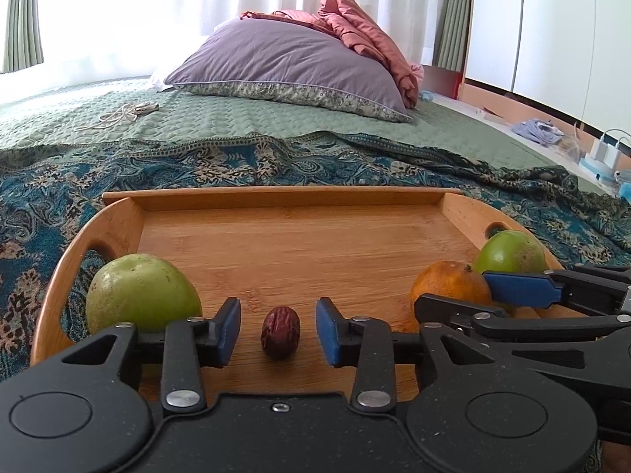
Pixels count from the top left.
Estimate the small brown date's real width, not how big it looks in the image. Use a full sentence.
The physical width of the small brown date comes out to 20 mm.

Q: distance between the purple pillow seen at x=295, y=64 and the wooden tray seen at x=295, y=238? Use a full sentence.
The estimated distance from the wooden tray to the purple pillow is 689 mm.

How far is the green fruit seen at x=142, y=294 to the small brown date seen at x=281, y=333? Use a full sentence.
Measured in 3D, the distance from the green fruit to the small brown date is 71 mm.

